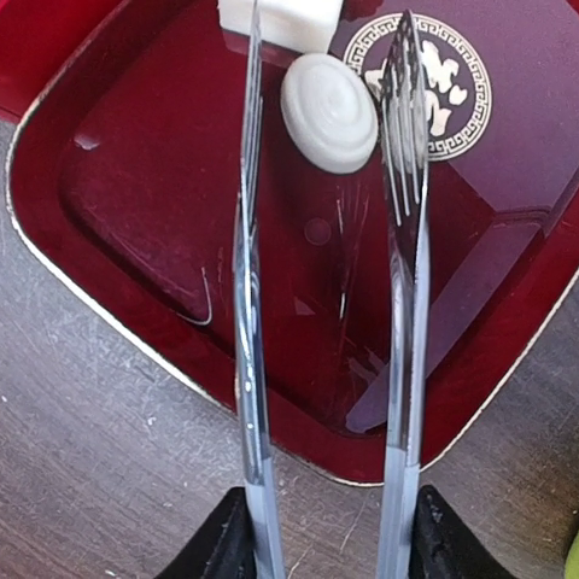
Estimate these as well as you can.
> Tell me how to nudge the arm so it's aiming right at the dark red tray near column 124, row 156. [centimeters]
Left 6.5 cm, up 7.9 cm.
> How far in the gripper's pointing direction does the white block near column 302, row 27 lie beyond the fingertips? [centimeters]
Approximately 6.0 cm.
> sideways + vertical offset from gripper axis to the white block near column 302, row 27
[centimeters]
Left 0.9 cm, up 11.5 cm.
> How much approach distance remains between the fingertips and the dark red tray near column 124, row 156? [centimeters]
Approximately 5.7 cm.
